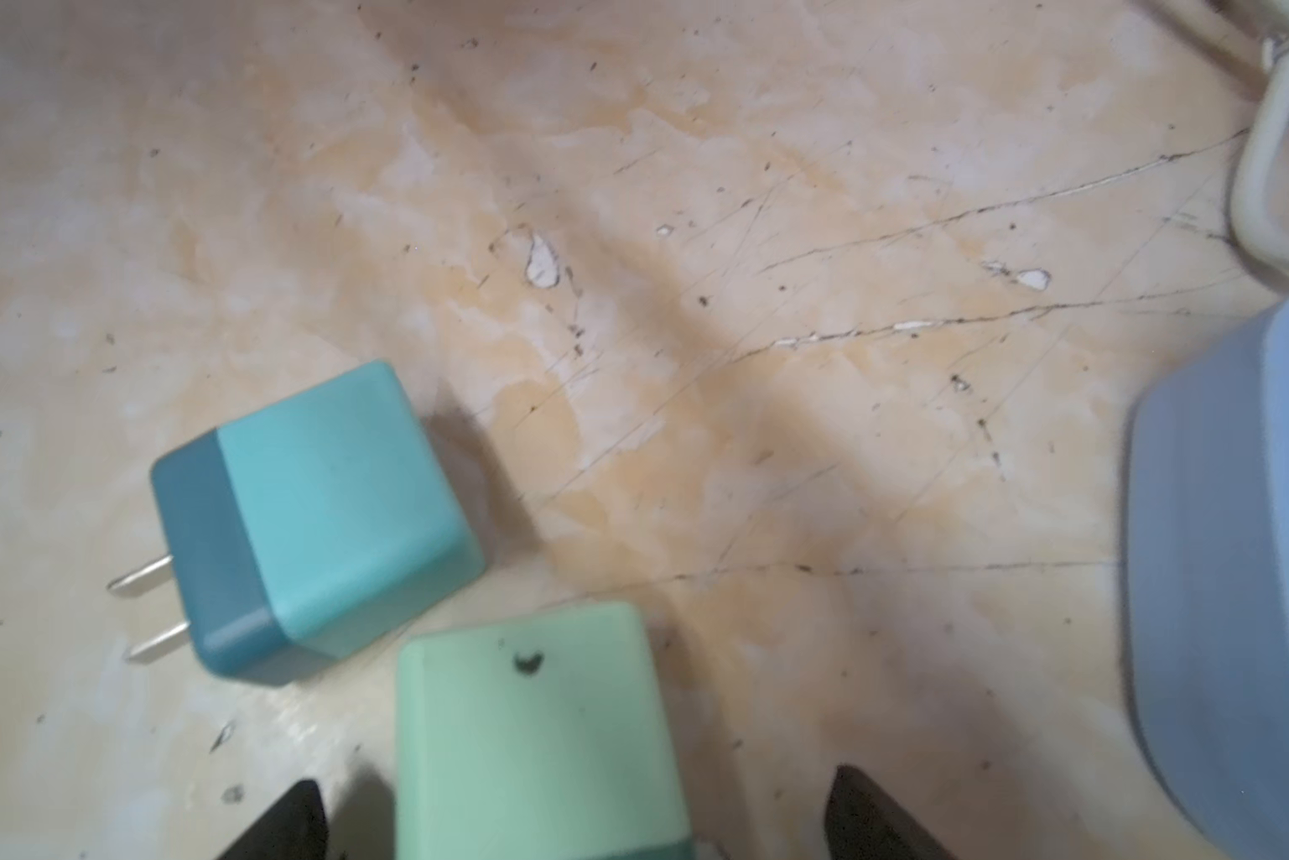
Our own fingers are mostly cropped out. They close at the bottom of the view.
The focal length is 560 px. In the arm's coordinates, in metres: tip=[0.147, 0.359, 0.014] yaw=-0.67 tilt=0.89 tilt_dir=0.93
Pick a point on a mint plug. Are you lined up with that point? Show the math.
Mint plug: pixel (538, 766)
Where the gripper would land, going straight down: (567, 816)
Gap right in the image ≈ -0.003 m
Gap up in the image ≈ 0.007 m
Image right, in the arm's axes = (cos(yaw), sin(yaw)) = (cos(-0.67), sin(-0.67)) = (0.784, -0.621)
Image up, in the arm's axes = (-sin(yaw), cos(yaw)) = (0.621, 0.784)
Move = gap right × image right + gap up × image up = -0.003 × (0.784, -0.621) + 0.007 × (0.621, 0.784) = (0.002, 0.007) m
New position = tip + move = (0.147, 0.359) + (0.002, 0.007) = (0.149, 0.366) m
Distance to move = √(0.002² + 0.007²) = 0.007 m
Lined up (within 0.02 m)? 0.007 < 0.02, so yes
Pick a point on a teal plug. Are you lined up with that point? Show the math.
Teal plug: pixel (320, 523)
Where the gripper would land, going straight down: (567, 816)
Gap right in the image ≈ -0.039 m
Gap up in the image ≈ 0.040 m
Image right, in the arm's axes = (cos(yaw), sin(yaw)) = (cos(-0.67), sin(-0.67)) = (0.784, -0.621)
Image up, in the arm's axes = (-sin(yaw), cos(yaw)) = (0.621, 0.784)
Move = gap right × image right + gap up × image up = -0.039 × (0.784, -0.621) + 0.040 × (0.621, 0.784) = (-0.006, 0.056) m
New position = tip + move = (0.147, 0.359) + (-0.006, 0.056) = (0.141, 0.415) m
Distance to move = √((-0.006)² + 0.056²) = 0.056 m
Lined up (within 0.02 m)? 0.056 ≥ 0.02, so no
